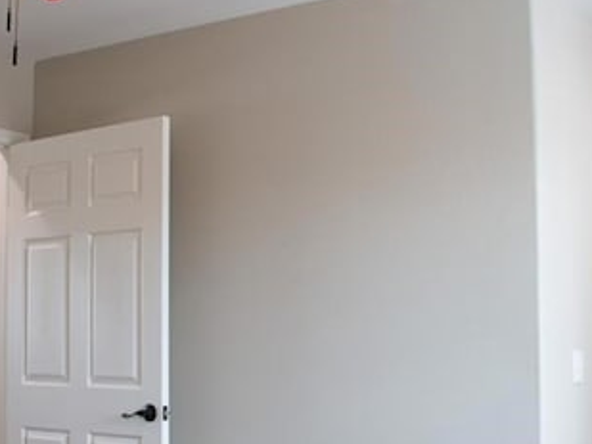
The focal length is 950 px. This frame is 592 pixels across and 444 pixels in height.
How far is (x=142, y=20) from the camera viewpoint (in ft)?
12.8

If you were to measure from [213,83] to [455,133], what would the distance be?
1093mm

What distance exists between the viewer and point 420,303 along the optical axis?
3.30m

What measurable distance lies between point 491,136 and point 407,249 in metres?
0.48

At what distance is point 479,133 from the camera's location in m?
3.26

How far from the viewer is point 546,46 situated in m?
3.32

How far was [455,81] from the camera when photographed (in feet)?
10.9

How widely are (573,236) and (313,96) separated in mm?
1098

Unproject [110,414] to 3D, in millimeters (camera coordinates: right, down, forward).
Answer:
(-741, 768, 3743)

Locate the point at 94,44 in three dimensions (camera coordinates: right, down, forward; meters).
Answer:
(-0.88, -0.77, 4.22)

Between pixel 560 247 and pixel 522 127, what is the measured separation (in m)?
0.46

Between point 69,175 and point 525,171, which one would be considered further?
point 69,175

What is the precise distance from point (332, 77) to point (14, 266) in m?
1.65

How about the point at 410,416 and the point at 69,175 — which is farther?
the point at 69,175

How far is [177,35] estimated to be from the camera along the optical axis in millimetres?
4029

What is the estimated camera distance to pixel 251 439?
361cm

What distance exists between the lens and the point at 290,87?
3.69 meters

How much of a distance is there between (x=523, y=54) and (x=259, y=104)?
1061 millimetres

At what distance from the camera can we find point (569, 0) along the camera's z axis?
3.61m

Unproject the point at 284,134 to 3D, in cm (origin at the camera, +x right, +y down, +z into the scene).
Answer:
(-4, -33, 369)

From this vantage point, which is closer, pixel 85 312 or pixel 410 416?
pixel 410 416
